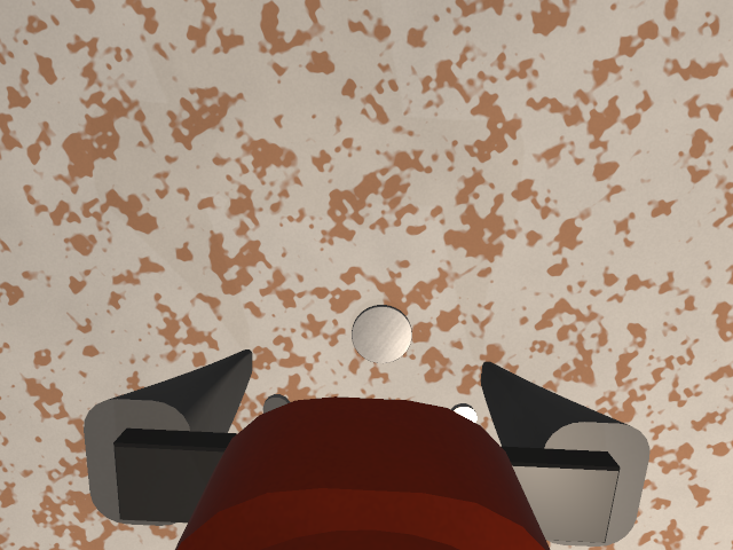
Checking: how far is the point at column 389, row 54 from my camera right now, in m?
0.133 m

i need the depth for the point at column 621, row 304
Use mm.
149 mm

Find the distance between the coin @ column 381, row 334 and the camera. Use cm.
15.0 cm

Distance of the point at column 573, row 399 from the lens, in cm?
15.6 cm

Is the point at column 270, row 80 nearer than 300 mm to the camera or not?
yep

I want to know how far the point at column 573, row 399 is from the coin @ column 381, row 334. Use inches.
2.6 in

